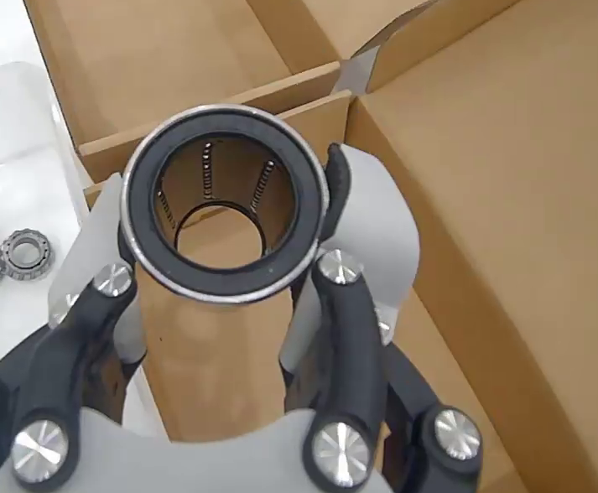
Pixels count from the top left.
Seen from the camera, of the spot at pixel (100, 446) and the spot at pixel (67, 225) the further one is the spot at pixel (67, 225).
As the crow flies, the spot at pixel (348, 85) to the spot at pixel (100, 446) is 29.1 cm.
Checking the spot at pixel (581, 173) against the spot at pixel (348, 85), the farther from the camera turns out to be the spot at pixel (348, 85).
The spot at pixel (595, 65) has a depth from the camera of 25.4 cm.
